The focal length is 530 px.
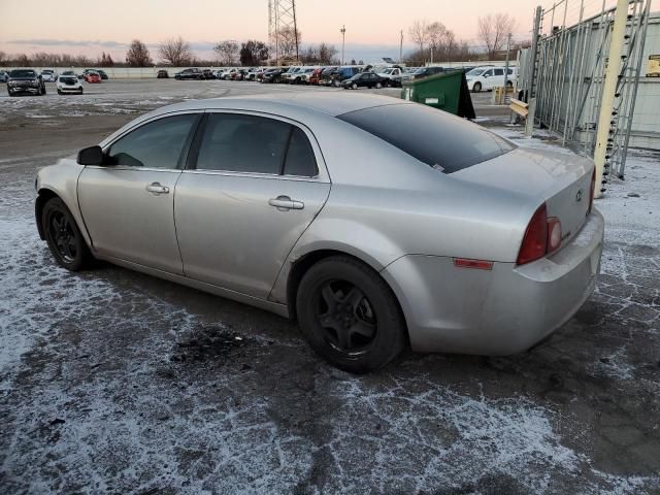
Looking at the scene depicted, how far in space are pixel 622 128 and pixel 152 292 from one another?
9528mm

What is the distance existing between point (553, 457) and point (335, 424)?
3.35 ft

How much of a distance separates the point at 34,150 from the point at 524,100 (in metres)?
13.8

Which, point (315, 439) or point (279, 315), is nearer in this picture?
point (315, 439)

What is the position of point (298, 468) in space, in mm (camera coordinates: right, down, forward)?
(-141, 989, 2383)

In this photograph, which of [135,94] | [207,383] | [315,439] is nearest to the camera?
[315,439]

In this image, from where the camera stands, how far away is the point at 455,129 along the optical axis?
3.57m

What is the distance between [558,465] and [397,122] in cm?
208

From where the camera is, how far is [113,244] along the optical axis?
4.22 m

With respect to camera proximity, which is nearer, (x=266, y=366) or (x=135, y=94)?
(x=266, y=366)

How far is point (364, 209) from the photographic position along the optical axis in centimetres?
280

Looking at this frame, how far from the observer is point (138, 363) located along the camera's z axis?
10.7 ft

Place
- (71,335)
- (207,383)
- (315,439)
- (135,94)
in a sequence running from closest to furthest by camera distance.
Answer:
1. (315,439)
2. (207,383)
3. (71,335)
4. (135,94)

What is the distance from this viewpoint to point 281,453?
248 centimetres

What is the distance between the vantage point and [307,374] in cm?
313

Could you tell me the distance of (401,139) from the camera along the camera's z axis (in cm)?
306

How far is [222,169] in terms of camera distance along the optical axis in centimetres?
347

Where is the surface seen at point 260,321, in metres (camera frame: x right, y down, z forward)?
(-0.50, 0.53, 3.84)

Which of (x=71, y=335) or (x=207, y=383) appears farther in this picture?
(x=71, y=335)

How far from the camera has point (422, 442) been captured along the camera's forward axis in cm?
254

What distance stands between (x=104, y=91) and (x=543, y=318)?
46275mm

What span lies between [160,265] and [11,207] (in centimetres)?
434

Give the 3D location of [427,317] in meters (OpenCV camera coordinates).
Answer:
(0.50, 0.36, 2.72)
